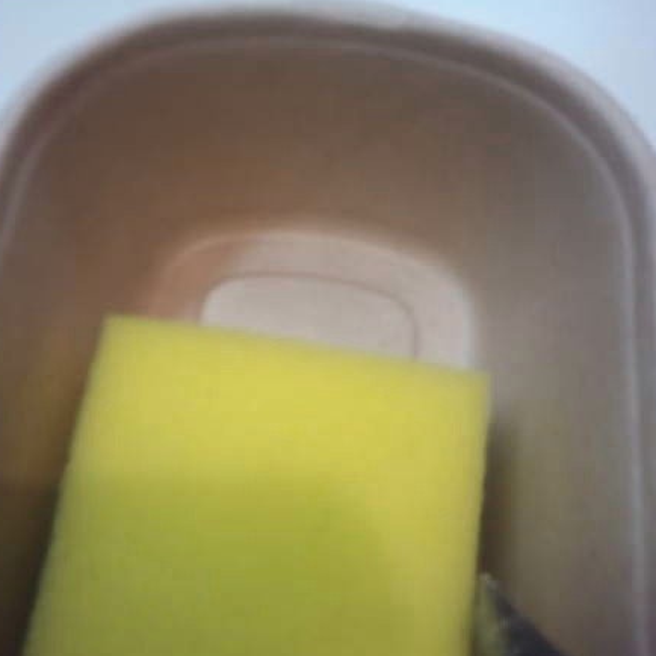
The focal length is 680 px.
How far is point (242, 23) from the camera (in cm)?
12.3
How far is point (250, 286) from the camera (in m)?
0.154
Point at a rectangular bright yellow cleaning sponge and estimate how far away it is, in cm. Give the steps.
Position in the image: (263, 550)
Edges: (58, 514), (475, 541)
Apparent size = √((475 − 58)² + (541 − 514)²) = 418 px
True size ≈ 6.5 cm
Depth = focal length × true size / apparent size = 680 × 6.5 / 418 = 10.6 cm
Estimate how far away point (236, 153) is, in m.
0.142
